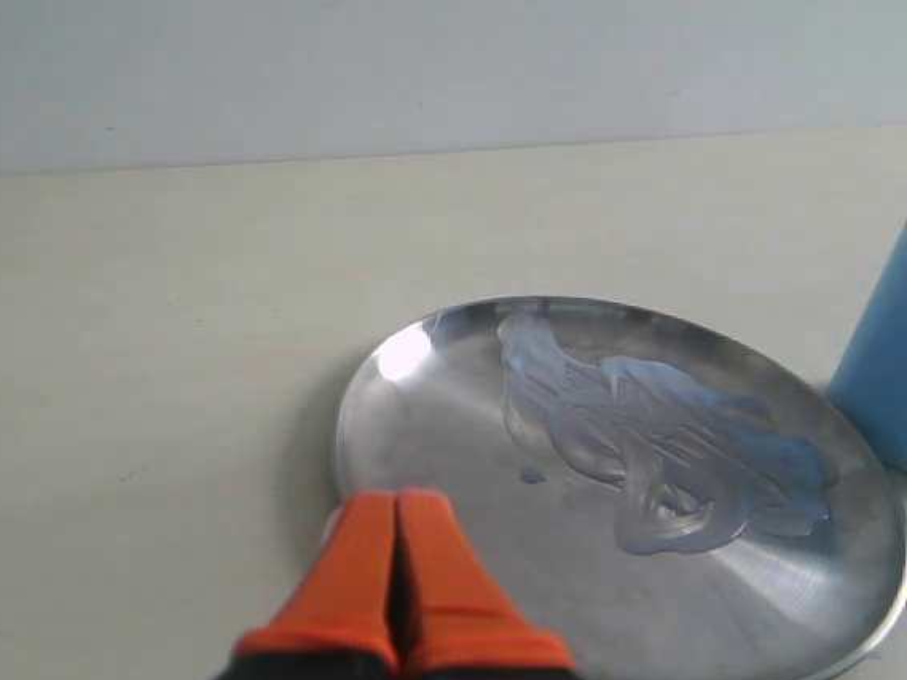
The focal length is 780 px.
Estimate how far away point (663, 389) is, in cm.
42.4
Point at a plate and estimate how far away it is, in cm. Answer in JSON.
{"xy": [437, 421], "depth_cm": 39.5}
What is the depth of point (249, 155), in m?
0.656
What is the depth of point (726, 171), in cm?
68.8
